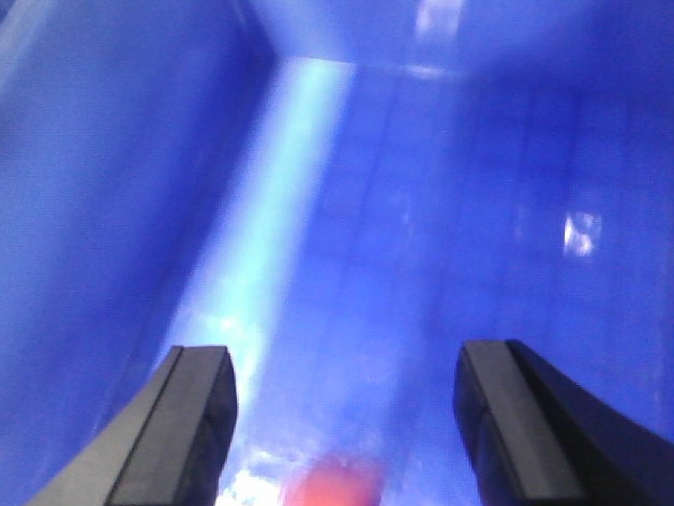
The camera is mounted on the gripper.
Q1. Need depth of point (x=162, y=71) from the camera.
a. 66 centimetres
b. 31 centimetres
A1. b

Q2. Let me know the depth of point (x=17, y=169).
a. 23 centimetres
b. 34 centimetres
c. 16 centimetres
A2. a

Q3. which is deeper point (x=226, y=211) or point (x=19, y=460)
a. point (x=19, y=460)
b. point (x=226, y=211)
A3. b

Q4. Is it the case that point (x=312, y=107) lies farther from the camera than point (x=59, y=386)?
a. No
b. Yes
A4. b

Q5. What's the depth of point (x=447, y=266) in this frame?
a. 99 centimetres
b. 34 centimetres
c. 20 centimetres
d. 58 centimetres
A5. b

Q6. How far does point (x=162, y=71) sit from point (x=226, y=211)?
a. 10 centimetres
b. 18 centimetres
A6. a

